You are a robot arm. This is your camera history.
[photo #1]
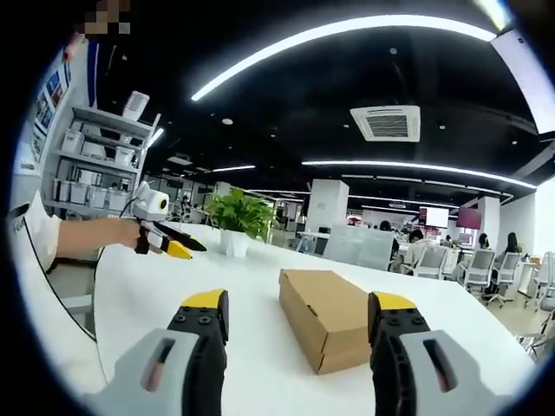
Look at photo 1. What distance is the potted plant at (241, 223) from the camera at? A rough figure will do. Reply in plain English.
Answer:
Close to 82 centimeters.
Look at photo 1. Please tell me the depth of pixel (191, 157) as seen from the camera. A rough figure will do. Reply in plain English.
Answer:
I'd estimate 477 centimeters.
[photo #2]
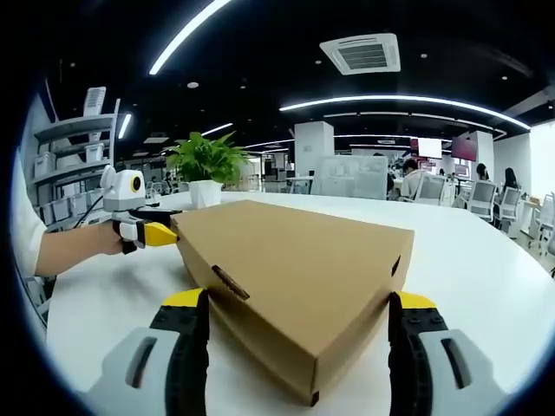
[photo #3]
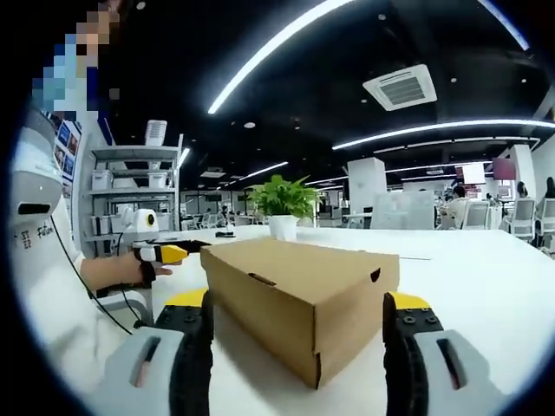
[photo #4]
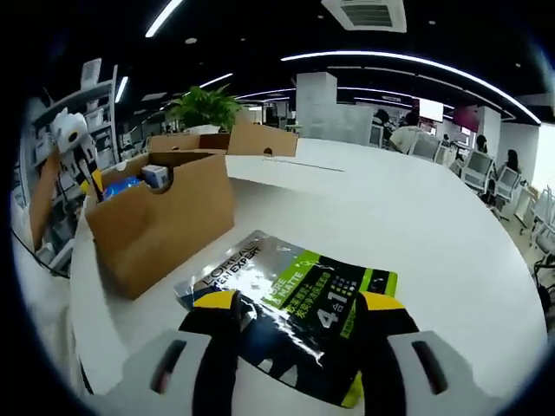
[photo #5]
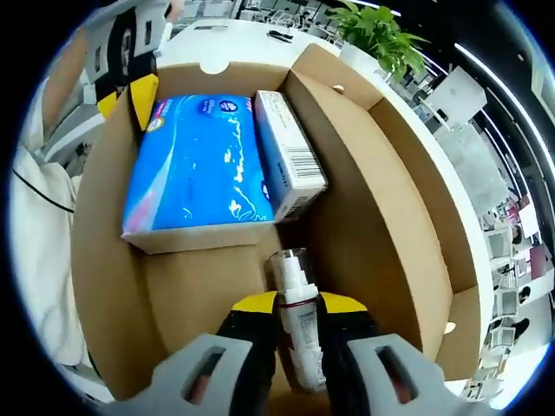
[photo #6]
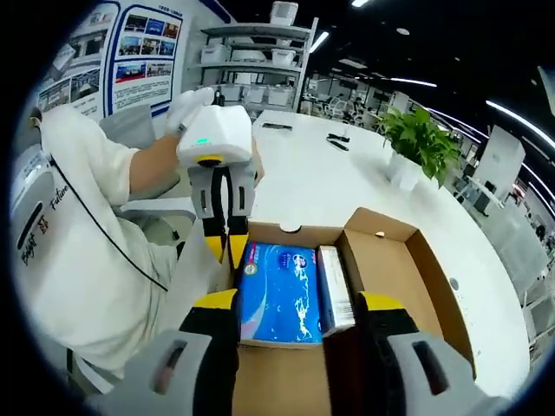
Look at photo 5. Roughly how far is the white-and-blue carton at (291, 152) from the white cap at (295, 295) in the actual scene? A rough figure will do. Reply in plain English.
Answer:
About 9 centimeters, straight-line.
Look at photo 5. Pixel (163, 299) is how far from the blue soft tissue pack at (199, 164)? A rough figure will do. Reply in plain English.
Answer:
approx 11 centimeters
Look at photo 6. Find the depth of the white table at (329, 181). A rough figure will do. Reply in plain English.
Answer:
Roughly 55 centimeters.
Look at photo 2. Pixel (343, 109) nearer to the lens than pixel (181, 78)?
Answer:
No
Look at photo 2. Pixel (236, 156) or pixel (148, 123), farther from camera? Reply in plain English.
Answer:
Pixel (148, 123) is further.
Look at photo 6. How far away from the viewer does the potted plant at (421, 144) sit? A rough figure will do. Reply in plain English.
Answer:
About 48 centimeters.
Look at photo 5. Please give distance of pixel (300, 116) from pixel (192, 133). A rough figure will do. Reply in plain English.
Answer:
That's roughly 9 centimeters.
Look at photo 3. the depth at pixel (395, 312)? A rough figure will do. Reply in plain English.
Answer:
About 7 centimeters.
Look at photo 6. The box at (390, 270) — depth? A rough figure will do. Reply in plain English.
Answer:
Around 22 centimeters.
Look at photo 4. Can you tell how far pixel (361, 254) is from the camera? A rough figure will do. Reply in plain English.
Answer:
It's roughly 18 centimeters from the lens.
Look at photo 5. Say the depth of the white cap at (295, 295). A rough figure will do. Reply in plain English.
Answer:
Roughly 11 centimeters.
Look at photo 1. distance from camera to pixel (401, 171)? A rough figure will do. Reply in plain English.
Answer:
Maybe 397 centimeters.
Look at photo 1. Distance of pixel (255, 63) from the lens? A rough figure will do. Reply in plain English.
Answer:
150 centimeters from the camera.
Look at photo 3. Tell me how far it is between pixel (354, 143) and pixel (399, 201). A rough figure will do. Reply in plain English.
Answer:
344 centimeters
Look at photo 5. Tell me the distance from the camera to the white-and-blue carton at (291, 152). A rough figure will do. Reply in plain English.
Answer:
I'd say 12 centimeters.
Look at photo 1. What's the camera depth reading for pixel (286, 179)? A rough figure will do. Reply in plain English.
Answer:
517 centimeters, roughly.
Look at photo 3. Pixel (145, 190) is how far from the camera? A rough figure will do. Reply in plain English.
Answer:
Roughly 175 centimeters.
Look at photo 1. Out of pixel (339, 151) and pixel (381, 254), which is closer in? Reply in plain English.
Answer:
pixel (381, 254)
